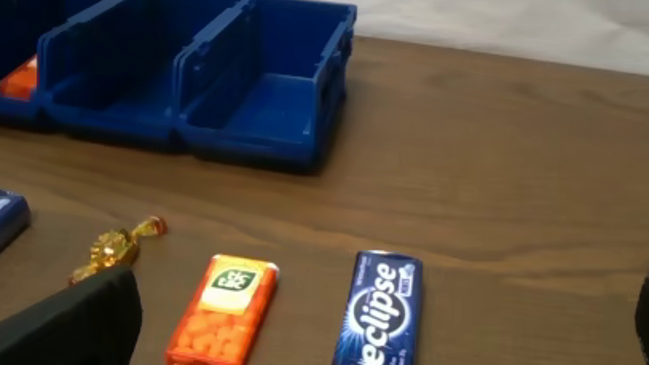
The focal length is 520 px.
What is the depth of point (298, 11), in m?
0.483
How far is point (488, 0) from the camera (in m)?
0.586
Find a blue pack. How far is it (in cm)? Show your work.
Position in the image: (378, 319)
Endpoints: (344, 319), (418, 326)
Size in pixels = √((418 - 344)² + (326 - 319)²) = 74 px
Real size ≈ 3.7 cm
Depth = focal length · real size / size in pixels = 520 · 3.7 / 74 = 26.0 cm
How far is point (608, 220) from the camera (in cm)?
38.0
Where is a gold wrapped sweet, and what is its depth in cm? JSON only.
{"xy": [118, 247], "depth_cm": 29.7}
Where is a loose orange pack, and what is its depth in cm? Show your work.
Position in the image: (224, 314)
Endpoints: (189, 303), (259, 331)
Size in pixels = √((259 - 189)² + (331 - 303)²) = 75 px
Real size ≈ 3.9 cm
Depth = focal length · real size / size in pixels = 520 · 3.9 / 75 = 27.0 cm
